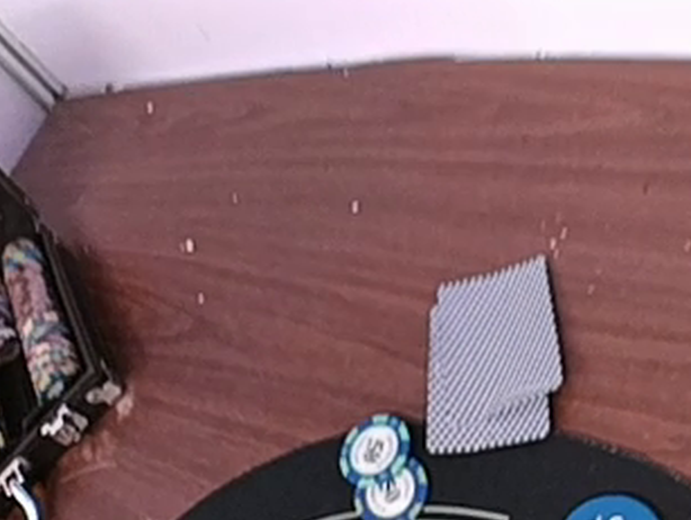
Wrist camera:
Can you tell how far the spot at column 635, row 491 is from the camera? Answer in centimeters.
30.4 cm.
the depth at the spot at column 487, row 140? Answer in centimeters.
46.9 cm.
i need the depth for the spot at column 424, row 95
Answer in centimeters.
52.4 cm.
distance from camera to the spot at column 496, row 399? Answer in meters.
0.360 m.
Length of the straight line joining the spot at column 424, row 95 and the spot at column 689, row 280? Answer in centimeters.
24.2 cm.
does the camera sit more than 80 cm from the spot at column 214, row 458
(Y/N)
N.
